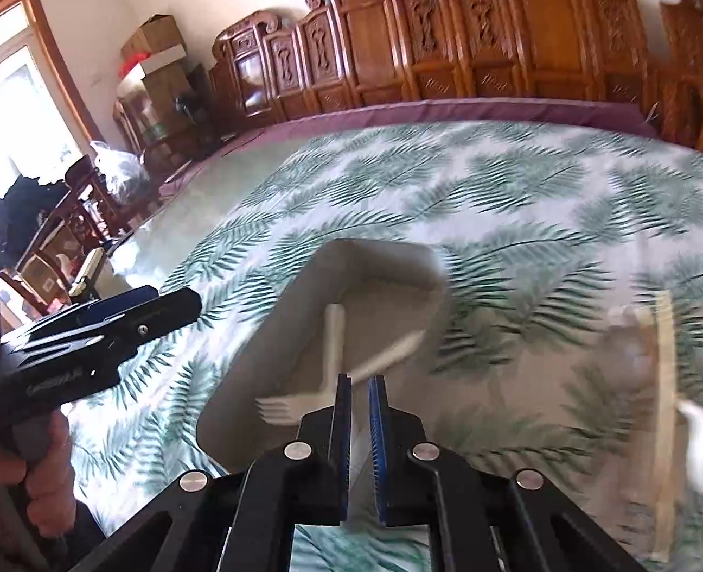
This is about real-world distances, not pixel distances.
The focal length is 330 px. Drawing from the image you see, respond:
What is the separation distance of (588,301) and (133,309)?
0.32 meters

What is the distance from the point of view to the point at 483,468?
0.17 meters

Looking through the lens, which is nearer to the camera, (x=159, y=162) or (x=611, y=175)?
(x=611, y=175)

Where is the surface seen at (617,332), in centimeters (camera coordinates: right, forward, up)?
(20.4, 19.5, -3.2)

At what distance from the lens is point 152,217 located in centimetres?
77.3

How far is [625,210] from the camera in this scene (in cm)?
28.3

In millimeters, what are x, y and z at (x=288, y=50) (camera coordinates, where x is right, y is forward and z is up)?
(-302, 1282, 1119)

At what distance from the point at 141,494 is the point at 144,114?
2.02 metres

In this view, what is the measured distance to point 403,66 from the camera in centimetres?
109.3

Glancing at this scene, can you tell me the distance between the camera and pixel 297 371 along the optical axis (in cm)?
27.3

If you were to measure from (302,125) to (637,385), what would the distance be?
4.745ft

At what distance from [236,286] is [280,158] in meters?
0.41

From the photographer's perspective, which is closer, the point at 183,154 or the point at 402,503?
the point at 402,503

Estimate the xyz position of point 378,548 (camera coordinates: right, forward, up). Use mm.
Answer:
(16, 157, -159)

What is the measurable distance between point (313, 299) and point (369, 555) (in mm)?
210

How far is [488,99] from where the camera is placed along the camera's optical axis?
0.95 metres

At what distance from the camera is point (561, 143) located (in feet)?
1.38

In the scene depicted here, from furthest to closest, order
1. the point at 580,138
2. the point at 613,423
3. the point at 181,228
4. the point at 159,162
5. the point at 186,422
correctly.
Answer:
the point at 159,162, the point at 181,228, the point at 580,138, the point at 186,422, the point at 613,423

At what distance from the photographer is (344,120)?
1174 mm

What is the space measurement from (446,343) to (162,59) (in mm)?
2101

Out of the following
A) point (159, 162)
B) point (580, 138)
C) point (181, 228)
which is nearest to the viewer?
point (580, 138)

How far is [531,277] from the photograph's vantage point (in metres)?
0.27

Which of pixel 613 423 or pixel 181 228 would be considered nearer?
pixel 613 423
